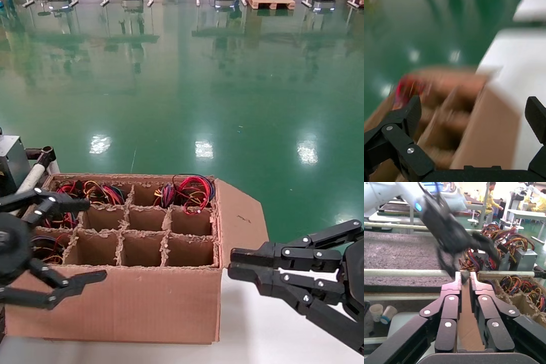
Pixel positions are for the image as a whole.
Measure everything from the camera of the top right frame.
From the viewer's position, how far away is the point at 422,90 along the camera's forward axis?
0.45 m

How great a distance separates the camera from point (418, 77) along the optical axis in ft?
1.52

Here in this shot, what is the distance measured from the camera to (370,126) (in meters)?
0.41

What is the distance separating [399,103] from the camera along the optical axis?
1.487 feet
